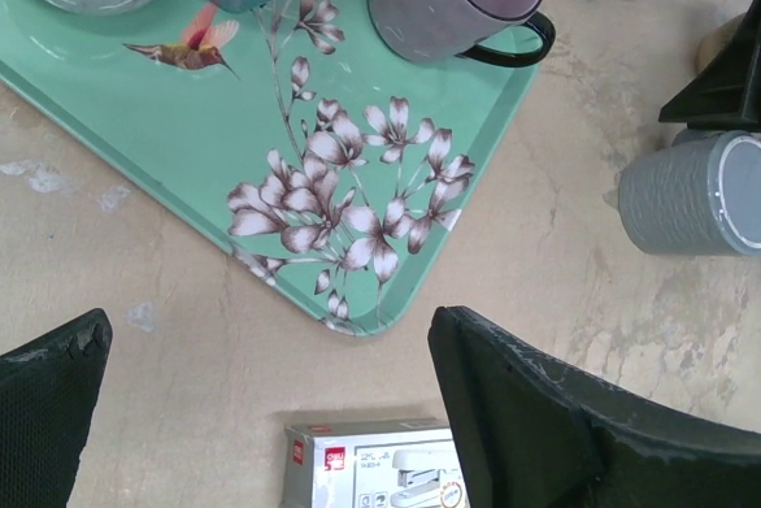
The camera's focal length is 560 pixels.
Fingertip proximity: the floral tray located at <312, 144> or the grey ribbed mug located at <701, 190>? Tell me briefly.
Nearer: the floral tray
